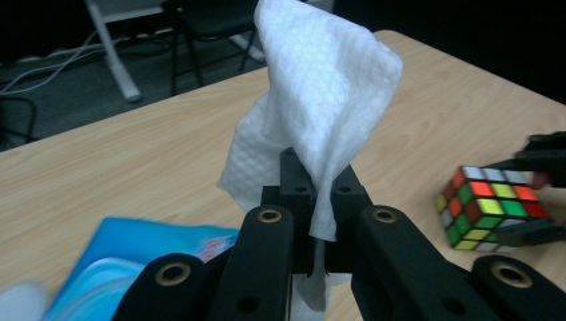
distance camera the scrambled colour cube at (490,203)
0.239 m from the camera.
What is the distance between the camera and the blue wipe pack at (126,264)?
Its depth is about 0.178 m.
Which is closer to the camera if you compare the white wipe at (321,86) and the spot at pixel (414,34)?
Closer: the white wipe at (321,86)
